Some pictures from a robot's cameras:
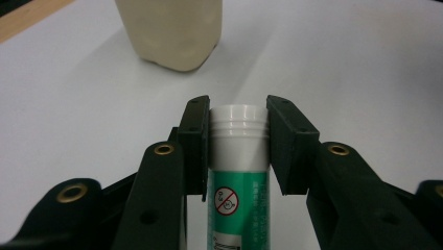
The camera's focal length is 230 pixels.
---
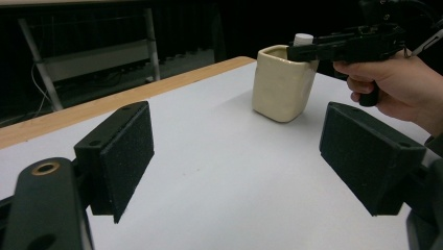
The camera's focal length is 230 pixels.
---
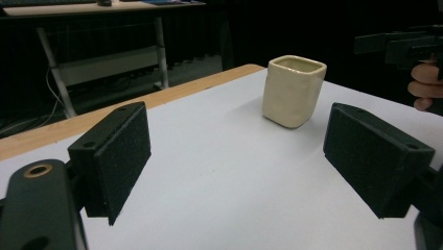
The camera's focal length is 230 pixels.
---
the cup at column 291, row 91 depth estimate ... 0.369 m.
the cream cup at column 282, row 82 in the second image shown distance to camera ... 0.344 m.
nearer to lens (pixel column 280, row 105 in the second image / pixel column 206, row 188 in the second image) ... Pixel column 206, row 188 in the second image.
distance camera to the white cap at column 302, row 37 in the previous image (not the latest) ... 0.338 m.
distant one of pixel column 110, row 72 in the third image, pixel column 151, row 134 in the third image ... Pixel column 110, row 72 in the third image.
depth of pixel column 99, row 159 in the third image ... 0.067 m.
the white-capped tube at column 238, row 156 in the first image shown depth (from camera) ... 0.078 m.
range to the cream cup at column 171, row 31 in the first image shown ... 0.193 m.
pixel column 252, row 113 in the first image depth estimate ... 0.081 m.
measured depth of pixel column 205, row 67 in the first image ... 0.242 m.
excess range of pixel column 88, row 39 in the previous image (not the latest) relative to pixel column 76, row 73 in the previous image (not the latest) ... 0.246 m.
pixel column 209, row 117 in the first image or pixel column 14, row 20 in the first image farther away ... Pixel column 14, row 20 in the first image.
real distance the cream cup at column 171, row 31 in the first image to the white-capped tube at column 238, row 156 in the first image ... 0.155 m.
